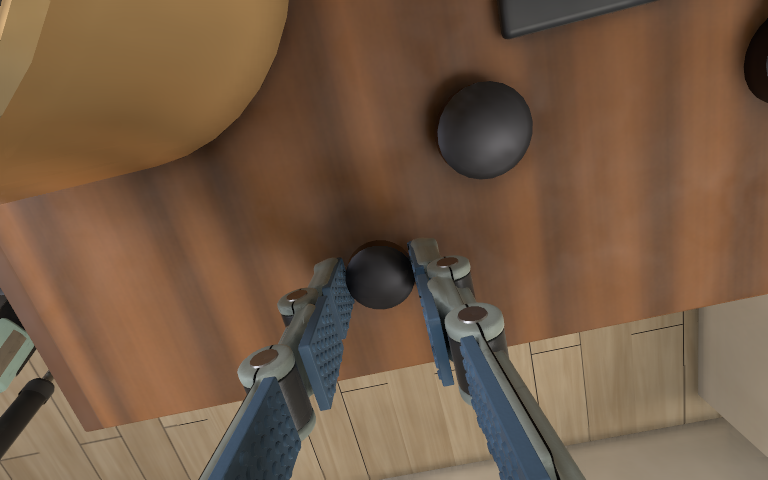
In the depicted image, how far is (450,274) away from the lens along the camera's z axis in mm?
140

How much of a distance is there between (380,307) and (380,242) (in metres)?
0.031

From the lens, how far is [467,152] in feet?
0.578

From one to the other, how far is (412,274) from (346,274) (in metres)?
0.030

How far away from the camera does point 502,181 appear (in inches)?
7.61

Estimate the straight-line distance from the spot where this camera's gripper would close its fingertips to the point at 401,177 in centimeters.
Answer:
5.8

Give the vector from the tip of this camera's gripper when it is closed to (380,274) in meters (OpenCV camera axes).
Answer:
(0.000, -0.006, 0.011)

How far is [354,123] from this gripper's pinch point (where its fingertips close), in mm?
79

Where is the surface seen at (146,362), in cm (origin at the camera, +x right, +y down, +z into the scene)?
(-13.5, 7.0, 22.6)

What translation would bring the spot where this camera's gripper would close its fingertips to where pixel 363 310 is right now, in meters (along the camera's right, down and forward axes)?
(-0.009, 0.016, 0.046)

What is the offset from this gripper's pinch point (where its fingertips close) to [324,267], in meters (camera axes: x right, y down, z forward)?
(-0.024, -0.010, 0.006)

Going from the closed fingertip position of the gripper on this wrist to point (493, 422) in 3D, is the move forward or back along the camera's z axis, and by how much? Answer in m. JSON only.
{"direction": "back", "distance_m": 0.092}

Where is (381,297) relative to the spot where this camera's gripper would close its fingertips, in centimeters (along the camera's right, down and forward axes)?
(0.1, 0.5, 1.5)

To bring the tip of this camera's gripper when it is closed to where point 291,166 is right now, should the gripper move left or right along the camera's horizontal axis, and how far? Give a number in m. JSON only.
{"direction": "left", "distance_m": 0.043}

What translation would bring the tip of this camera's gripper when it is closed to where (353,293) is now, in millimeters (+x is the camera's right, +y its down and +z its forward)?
(-12, 3, 15)

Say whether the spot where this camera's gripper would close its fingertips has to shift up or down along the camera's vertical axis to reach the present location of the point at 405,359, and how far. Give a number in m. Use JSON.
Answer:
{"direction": "down", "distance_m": 0.046}

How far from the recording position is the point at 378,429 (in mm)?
1212

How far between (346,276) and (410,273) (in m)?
0.029

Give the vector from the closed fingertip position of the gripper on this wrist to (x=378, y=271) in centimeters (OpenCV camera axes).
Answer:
(-0.1, -0.8, 1.1)

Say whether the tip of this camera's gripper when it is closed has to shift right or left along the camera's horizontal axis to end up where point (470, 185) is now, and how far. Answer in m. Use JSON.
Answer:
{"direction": "right", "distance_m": 0.044}
